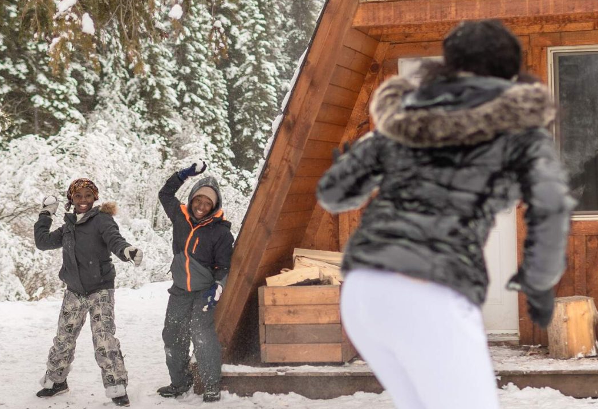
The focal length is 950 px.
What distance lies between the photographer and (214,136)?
106ft

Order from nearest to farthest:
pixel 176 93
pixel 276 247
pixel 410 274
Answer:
pixel 410 274 → pixel 276 247 → pixel 176 93

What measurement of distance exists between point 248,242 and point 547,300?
16.3 feet

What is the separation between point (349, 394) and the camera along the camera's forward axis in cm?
747

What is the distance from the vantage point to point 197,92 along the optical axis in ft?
105

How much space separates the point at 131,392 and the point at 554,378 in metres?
3.46

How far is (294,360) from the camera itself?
25.6ft

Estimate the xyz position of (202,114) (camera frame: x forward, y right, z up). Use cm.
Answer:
(3151, -315, 289)

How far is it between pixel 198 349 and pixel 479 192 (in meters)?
5.15

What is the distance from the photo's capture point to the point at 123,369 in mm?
7610

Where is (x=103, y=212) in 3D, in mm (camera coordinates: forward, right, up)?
(7872, -1610, -72)

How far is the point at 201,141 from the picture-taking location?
2883 cm

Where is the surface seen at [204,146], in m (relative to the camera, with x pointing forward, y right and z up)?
(28.71, -2.83, 1.71)

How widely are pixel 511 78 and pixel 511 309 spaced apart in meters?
6.07

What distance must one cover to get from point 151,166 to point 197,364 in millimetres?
18060

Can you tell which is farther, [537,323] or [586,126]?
[586,126]

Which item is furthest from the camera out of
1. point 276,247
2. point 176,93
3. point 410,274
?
point 176,93

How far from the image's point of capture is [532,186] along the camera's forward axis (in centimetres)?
264

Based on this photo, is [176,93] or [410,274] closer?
[410,274]

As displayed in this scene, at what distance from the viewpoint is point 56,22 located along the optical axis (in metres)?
6.03

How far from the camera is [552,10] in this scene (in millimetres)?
7107

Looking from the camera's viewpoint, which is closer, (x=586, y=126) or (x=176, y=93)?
(x=586, y=126)

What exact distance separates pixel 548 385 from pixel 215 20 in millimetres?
3655
